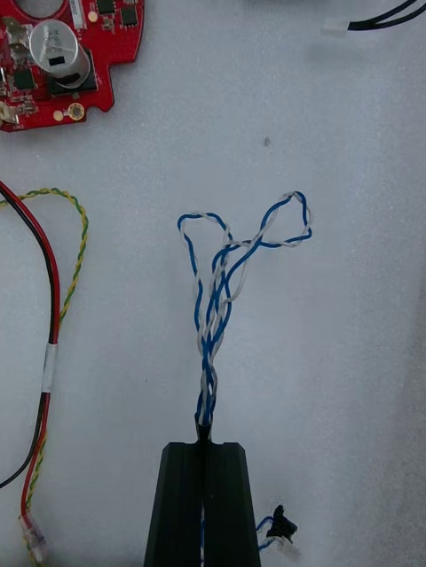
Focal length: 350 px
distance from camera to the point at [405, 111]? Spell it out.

Thirteen centimetres.

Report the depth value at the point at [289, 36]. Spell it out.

Thirteen centimetres.

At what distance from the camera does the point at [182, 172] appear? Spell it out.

Fourteen centimetres.

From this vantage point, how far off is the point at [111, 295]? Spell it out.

Fifteen centimetres.

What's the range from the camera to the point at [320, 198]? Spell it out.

Fourteen centimetres.

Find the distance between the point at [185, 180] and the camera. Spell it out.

Fourteen centimetres.

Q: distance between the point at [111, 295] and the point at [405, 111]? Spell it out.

Thirteen centimetres.

